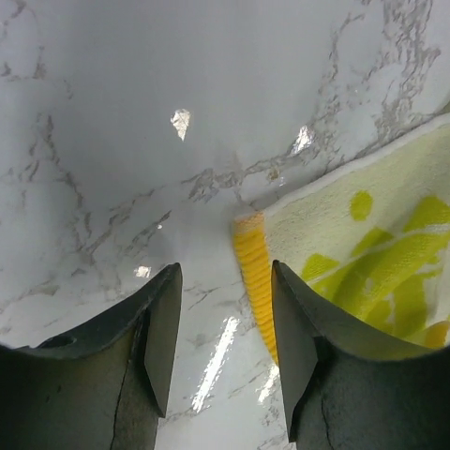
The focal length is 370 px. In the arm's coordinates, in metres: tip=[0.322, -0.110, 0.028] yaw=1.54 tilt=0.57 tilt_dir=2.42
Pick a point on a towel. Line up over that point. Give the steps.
Towel: pixel (407, 236)
Where the gripper would land: (211, 255)
Error right in the picture ≈ 0.107 m
Error up in the picture ≈ -0.009 m (as if seen from straight overhead; perspective puts the point's pixel above the landing spot)
Picture right, in the arm's axes = (cos(yaw), sin(yaw)) = (cos(1.54), sin(1.54)) = (0.031, 1.000)
Picture up, in the arm's axes = (-sin(yaw), cos(yaw)) = (-1.000, 0.031)
Move = error right · picture right + error up · picture up = 0.107 · (0.031, 1.000) + (-0.009) · (-1.000, 0.031) = (0.012, 0.107) m
New position = tip + move = (0.322, -0.110) + (0.012, 0.107) = (0.334, -0.003) m
Length of the move = √(0.012² + 0.107²) = 0.108 m
Lined up to begin with (within 0.02 m)? 0.108 ≥ 0.02, so no
